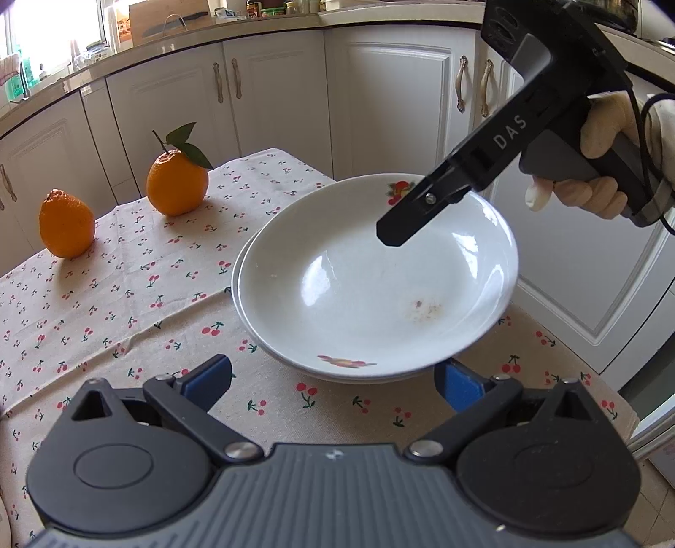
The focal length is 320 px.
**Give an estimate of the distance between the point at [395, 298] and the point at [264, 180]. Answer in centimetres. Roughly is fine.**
Approximately 30 centimetres.

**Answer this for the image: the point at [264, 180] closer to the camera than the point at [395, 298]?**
no

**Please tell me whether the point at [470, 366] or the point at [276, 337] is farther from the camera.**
The point at [470, 366] is the more distant one.

